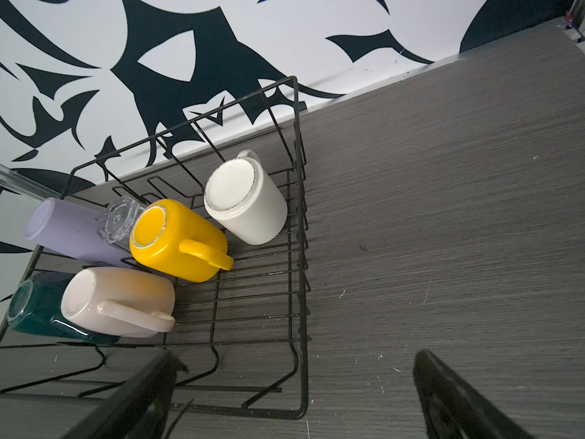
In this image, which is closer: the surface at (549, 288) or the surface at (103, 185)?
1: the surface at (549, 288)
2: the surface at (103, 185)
1
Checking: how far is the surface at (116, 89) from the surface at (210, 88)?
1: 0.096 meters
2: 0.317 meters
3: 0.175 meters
3
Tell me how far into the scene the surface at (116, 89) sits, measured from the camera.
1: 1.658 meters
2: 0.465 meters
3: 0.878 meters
2
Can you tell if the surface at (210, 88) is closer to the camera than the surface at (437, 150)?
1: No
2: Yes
1
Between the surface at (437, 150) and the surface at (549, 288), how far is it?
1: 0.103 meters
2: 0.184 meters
2
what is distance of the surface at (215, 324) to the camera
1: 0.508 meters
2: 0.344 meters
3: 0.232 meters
2
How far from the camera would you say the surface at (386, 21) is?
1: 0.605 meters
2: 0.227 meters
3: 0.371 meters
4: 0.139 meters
3
